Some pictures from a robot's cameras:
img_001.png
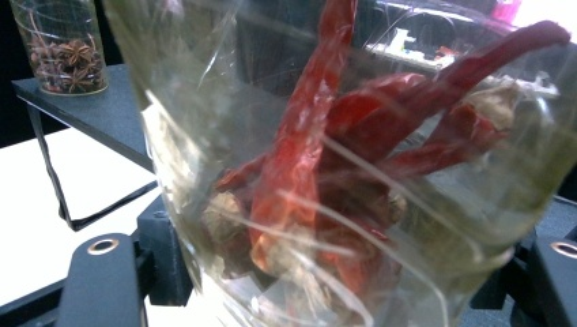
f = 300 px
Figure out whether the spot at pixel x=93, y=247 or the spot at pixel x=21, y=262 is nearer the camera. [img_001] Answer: the spot at pixel x=93, y=247
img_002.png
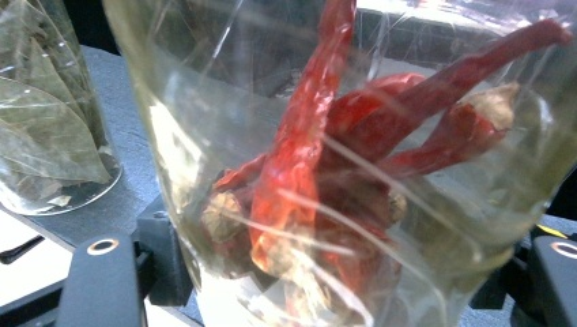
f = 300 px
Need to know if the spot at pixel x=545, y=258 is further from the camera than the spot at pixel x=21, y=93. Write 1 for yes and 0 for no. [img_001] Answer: 0
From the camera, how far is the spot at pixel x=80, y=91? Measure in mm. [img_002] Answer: 157 millimeters
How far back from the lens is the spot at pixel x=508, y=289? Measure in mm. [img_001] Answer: 70 millimeters
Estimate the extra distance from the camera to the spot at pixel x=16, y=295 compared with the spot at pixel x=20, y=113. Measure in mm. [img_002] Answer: 201 millimeters
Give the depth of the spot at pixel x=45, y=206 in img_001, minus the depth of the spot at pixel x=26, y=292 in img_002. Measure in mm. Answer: 110 millimeters
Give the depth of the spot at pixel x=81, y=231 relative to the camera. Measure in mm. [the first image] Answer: 427 millimeters
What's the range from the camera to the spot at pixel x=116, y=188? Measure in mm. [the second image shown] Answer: 190 millimeters
